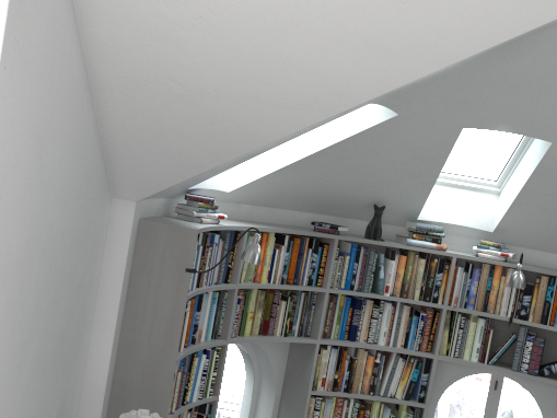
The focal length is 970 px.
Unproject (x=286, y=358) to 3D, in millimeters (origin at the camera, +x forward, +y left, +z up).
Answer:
(7375, -54, -1130)

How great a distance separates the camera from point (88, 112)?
402 cm

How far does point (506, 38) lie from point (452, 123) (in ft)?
10.2

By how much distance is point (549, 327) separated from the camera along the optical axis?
720 cm

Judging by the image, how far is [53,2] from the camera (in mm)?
3070

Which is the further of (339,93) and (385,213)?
(385,213)

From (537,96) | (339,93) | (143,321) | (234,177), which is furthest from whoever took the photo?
(234,177)

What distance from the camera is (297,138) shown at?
6345 mm

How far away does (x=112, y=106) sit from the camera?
413cm

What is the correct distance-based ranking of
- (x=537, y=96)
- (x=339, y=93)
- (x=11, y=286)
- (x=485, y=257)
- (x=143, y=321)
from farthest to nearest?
1. (x=485, y=257)
2. (x=537, y=96)
3. (x=143, y=321)
4. (x=339, y=93)
5. (x=11, y=286)

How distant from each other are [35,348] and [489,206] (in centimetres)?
457

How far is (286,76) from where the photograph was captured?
12.0 feet

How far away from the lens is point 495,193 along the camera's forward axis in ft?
24.6

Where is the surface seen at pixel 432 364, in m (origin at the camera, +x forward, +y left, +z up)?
(7.35, -1.14, -1.16)

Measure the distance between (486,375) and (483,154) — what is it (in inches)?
543

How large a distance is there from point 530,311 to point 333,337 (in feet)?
5.05

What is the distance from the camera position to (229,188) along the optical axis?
257 inches

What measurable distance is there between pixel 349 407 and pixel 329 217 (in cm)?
143

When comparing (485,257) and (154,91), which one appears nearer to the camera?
(154,91)

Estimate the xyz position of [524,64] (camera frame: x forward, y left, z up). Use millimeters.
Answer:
(5796, -1421, 842)

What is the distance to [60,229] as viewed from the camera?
152 inches

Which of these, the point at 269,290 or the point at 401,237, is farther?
the point at 401,237

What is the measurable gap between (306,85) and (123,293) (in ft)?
6.91
